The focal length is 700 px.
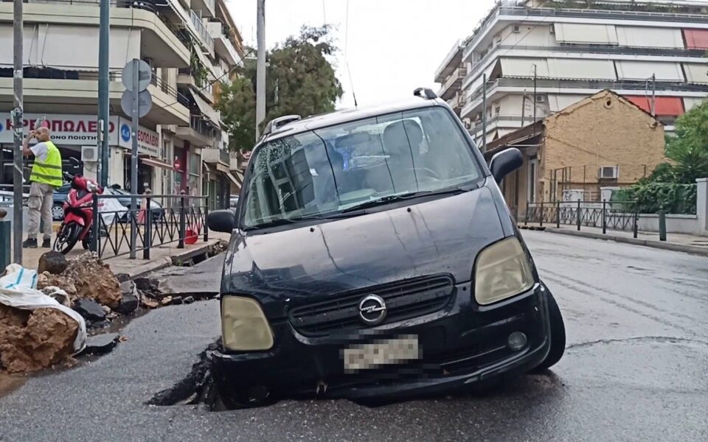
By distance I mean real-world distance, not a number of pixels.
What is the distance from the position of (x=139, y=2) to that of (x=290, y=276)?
24.4 m

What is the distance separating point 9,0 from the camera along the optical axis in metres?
25.6

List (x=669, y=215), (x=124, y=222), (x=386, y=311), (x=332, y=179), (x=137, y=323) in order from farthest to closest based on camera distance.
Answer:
(x=669, y=215) > (x=124, y=222) > (x=137, y=323) > (x=332, y=179) > (x=386, y=311)

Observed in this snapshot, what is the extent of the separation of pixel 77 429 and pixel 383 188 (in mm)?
2266

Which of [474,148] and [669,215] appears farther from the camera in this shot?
[669,215]

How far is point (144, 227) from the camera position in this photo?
11.0m

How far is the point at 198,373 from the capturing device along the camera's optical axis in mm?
4734

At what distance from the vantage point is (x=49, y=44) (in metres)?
24.9

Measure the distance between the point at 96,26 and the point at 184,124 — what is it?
7681 mm

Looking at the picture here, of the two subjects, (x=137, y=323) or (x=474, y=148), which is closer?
(x=474, y=148)

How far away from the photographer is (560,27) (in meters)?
54.8

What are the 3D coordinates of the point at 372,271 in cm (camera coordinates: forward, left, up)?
(353, -10, -26)

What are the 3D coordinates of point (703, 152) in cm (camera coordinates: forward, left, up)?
(2989, -1500, 293)

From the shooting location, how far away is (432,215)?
3.98 meters

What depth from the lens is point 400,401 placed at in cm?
359

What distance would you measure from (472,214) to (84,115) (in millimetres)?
24446

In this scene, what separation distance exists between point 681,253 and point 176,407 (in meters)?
15.8

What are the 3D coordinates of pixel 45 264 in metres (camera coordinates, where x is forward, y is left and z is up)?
(6.80, 3.02, -0.42)

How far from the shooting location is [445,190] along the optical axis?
4.35 metres

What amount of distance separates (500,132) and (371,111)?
2014 inches

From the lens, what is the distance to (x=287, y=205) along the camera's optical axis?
4.64 meters

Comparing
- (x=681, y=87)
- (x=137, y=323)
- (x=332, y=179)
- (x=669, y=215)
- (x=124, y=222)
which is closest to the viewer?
(x=332, y=179)

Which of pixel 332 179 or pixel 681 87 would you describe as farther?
pixel 681 87
